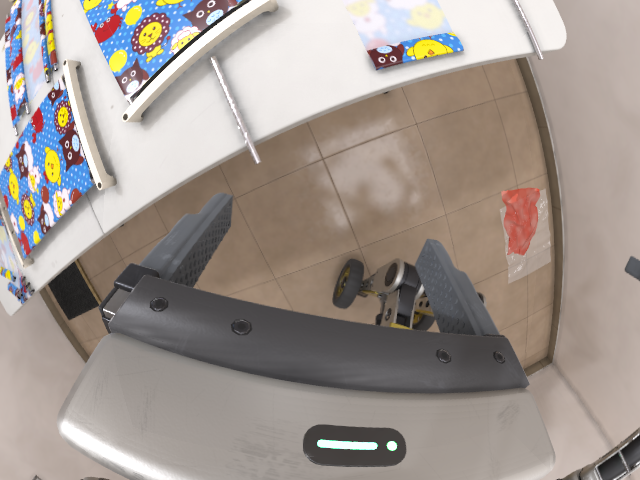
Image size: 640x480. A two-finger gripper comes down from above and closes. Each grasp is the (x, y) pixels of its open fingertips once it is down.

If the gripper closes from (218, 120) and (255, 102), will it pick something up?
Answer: Yes

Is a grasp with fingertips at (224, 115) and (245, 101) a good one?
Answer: Yes

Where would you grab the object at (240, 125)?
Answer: [[223, 112], [244, 101]]

